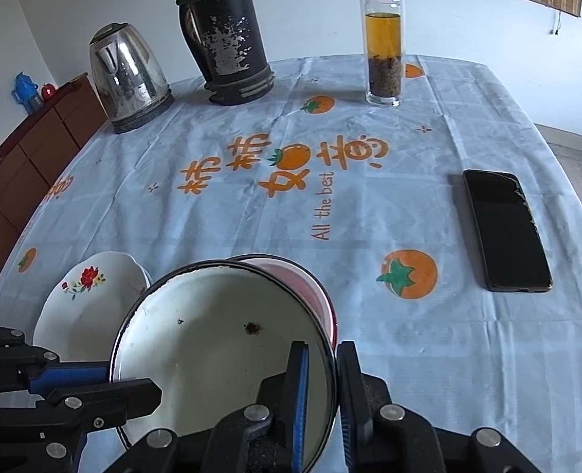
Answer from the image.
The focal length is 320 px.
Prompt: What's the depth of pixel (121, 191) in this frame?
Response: 46 cm

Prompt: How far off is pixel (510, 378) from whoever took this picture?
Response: 19 cm

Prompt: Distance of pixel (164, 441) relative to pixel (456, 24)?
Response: 194 cm

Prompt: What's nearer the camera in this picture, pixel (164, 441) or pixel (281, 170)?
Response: Pixel (164, 441)

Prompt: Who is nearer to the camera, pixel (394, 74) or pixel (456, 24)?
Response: Pixel (394, 74)

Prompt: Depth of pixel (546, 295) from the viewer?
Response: 22 cm

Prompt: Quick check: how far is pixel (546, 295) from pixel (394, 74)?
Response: 38 cm

